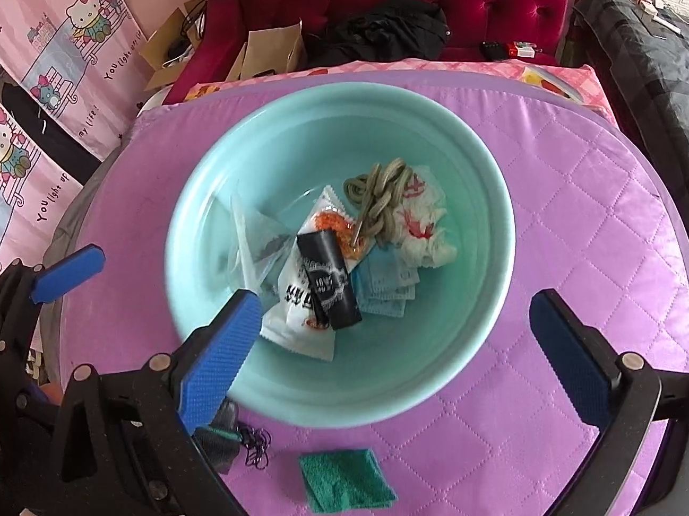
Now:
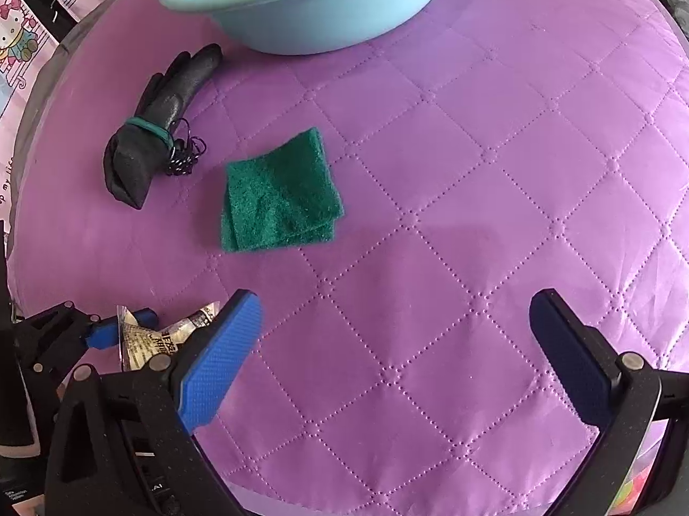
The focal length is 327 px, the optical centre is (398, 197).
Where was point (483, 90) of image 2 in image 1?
[495, 397]
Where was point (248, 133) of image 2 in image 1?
[305, 429]
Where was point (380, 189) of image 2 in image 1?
[420, 478]
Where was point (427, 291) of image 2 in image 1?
out of view
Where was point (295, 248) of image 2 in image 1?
[365, 508]
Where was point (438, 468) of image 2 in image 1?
out of view
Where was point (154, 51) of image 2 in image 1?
hidden
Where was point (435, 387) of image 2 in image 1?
out of view
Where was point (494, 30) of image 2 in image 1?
[507, 323]
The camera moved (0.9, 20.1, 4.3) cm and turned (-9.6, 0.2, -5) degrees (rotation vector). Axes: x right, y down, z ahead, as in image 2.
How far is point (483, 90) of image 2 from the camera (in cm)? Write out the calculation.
Match in image 1: (495, 397)
Lens distortion: too large to triangulate
Estimated depth: about 20.4 cm
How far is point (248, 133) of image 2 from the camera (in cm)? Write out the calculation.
Match in image 1: (305, 429)
Lens distortion: too large to triangulate
Estimated depth: about 21.2 cm
